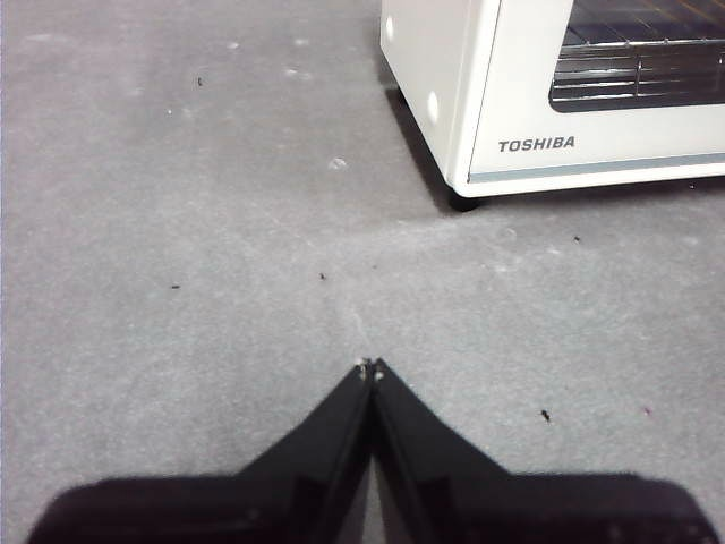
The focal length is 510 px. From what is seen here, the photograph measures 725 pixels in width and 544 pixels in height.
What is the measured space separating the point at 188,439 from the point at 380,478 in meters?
0.11

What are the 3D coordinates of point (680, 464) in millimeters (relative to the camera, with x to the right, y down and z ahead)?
(116, 72, 194)

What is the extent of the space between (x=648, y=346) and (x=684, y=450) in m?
0.05

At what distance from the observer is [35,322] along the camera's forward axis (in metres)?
0.23

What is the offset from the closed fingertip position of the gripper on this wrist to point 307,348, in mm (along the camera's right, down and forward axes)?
(-29, 4, 105)

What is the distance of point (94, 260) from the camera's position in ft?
0.87

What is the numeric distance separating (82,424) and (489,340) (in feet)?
0.56

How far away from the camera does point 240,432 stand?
199mm

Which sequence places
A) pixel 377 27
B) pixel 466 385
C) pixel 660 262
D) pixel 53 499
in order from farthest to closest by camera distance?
pixel 377 27 → pixel 660 262 → pixel 466 385 → pixel 53 499

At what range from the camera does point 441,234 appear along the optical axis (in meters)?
0.29

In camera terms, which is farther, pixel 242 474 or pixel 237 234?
pixel 237 234

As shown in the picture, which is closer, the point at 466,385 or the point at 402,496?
the point at 402,496

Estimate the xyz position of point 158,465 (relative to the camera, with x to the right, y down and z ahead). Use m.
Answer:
(-0.078, 0.070, 0.188)

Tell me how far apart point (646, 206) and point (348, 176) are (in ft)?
0.60

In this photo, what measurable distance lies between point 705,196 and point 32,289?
38.2 centimetres

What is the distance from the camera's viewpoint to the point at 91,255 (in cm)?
26.9

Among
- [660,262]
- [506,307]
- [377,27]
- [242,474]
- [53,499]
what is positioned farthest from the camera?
[377,27]

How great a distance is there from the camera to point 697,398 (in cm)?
21.5

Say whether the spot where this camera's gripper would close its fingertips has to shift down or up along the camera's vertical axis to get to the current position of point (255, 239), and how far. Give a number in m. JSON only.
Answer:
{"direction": "up", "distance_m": 0.048}

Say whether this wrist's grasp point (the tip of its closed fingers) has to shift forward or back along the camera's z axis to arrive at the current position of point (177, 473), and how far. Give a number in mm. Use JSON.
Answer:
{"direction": "forward", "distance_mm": 63}

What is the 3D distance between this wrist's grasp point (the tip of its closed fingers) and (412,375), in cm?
9.9

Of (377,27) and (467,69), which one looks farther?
(377,27)

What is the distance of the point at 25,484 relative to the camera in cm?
18.2

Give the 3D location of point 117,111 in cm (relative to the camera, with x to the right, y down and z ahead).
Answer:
(-18.9, -12.0, 38.4)

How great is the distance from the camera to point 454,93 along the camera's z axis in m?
0.25

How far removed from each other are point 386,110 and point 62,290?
25.7 centimetres

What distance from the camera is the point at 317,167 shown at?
337mm
